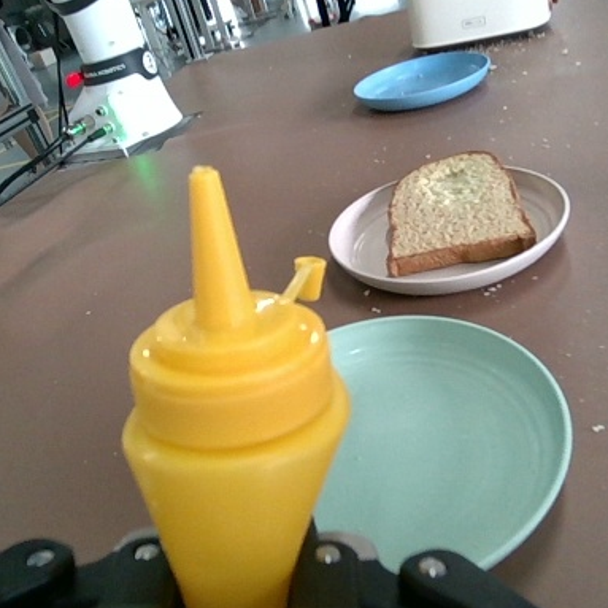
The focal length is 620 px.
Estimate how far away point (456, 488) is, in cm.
31.5
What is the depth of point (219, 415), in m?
0.102
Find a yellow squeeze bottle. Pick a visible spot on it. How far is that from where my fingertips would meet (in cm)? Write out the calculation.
Where the fingertips would meet: at (265, 509), depth ≈ 16.4 cm
Yellow squeeze bottle: at (235, 424), depth ≈ 10.3 cm
Ahead = object depth - fingertip depth = 10.3 - 16.4 = -6.1 cm
Right of the fingertips ≈ -0.1 cm
Down from the fingertips ≈ -3.6 cm
Distance = √(ahead² + right² + down²) = √((-6.1)² + (-0.1)² + (-3.6)²) = 7.1 cm
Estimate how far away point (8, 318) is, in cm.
63.5
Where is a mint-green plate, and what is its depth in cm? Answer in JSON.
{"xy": [451, 461], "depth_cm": 33.1}
